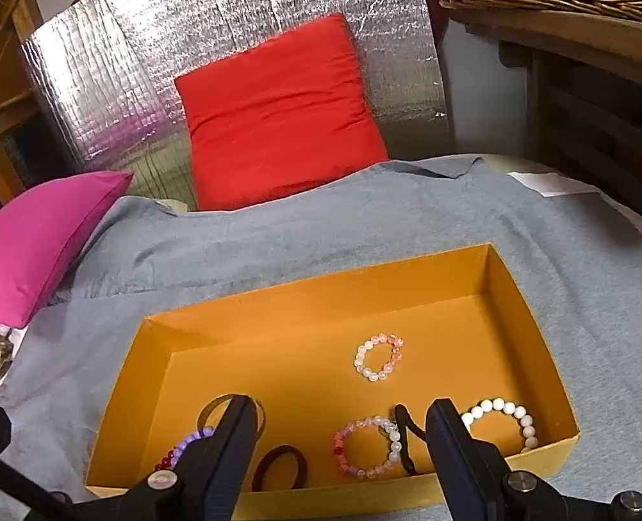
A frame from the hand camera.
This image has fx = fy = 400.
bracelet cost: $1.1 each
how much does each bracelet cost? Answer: $1.1 each
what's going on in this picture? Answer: a gripper's two black fingers reach toward a shallow box holding beaded bracelets and dark bands, set on grey fabric with bright cushions behind it.
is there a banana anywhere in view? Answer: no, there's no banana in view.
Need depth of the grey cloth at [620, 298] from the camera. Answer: 31 cm.
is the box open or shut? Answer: it's open, with no lid on top.
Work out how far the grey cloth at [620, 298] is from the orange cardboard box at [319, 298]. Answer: 31 cm.
